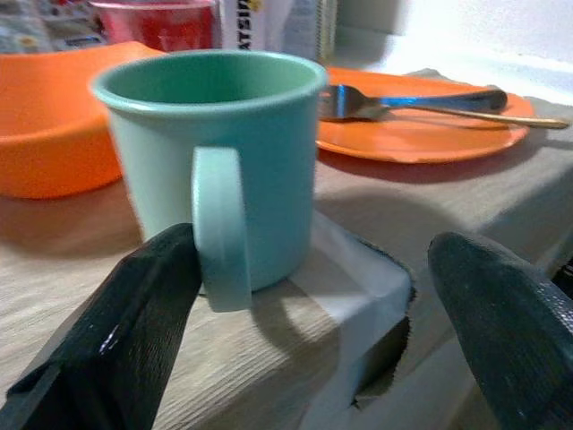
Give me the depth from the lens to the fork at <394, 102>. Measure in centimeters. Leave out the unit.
28

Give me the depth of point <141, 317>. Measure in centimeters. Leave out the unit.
6

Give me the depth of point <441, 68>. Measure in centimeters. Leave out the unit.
43

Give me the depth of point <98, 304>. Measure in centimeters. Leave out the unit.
6

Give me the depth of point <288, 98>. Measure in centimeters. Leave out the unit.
10

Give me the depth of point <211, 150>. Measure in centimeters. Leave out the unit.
9

